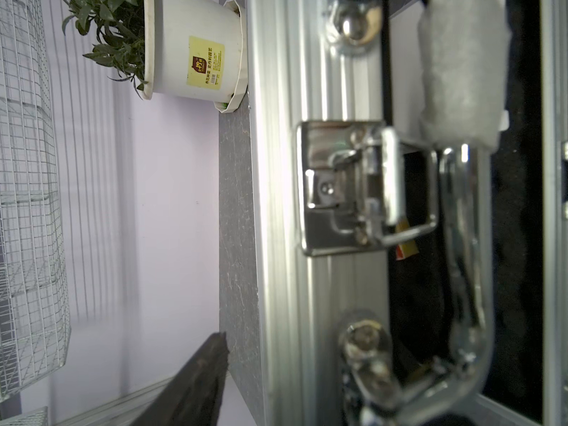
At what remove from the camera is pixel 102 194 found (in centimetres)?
48.3

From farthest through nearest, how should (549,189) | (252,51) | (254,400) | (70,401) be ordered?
(70,401) → (254,400) → (549,189) → (252,51)

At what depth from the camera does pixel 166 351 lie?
58.3 centimetres

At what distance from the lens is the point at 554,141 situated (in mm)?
108

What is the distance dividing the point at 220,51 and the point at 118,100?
0.252m

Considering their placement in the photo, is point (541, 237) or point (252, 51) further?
point (541, 237)

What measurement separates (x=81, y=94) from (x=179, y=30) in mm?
258

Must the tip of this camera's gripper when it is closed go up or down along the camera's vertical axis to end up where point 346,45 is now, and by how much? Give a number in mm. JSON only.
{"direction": "up", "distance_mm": 91}

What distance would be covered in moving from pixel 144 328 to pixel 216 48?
0.548 m

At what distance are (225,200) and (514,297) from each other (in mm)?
472

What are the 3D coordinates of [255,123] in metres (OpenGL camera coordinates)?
(-0.008, 0.023, -0.066)

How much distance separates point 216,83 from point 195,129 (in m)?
0.186

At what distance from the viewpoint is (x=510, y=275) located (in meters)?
0.125

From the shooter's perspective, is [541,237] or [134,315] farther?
[134,315]

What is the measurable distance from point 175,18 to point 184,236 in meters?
0.391

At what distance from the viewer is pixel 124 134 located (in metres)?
0.485

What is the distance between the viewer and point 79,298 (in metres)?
0.489

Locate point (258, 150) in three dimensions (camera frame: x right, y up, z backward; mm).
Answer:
(-7, 16, -65)

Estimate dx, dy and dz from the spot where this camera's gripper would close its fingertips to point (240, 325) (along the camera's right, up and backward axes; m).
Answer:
(-0.088, -0.155, -0.378)

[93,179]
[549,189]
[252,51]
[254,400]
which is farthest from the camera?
[93,179]

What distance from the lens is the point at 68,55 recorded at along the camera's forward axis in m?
0.430

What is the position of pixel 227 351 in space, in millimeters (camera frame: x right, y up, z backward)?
(-23, -53, -99)

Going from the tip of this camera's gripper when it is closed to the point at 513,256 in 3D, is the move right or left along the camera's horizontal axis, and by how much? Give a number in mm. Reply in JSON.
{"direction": "right", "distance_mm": 119}

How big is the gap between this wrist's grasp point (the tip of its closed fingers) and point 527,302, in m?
0.125

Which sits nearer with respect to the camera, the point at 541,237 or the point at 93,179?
the point at 541,237

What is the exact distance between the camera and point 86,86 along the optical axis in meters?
0.447

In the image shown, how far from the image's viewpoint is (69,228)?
46.5 centimetres
